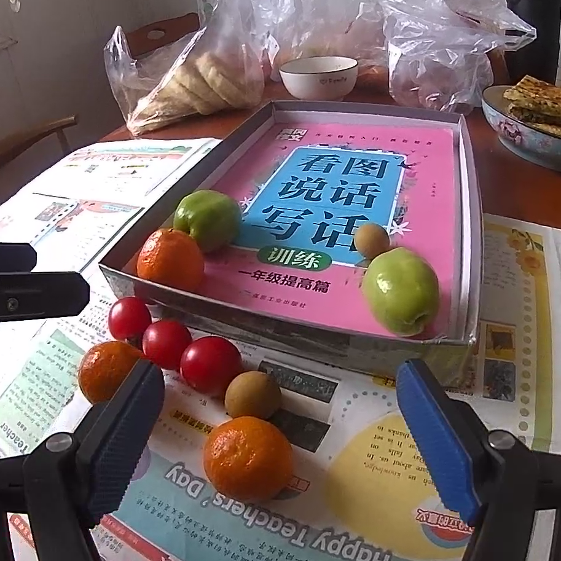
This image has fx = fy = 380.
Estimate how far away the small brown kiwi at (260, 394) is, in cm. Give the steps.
Actual span: about 2.6 cm
Edges: (226, 393), (281, 395)
Span in the image = sqrt((281 - 226)^2 + (395 - 393)^2) = 55 px
Depth = focal length * actual span / span in the image = 380 * 2.6 / 55 = 18.0 cm
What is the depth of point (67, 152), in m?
0.98
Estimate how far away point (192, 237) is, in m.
0.24
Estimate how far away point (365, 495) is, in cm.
14.3
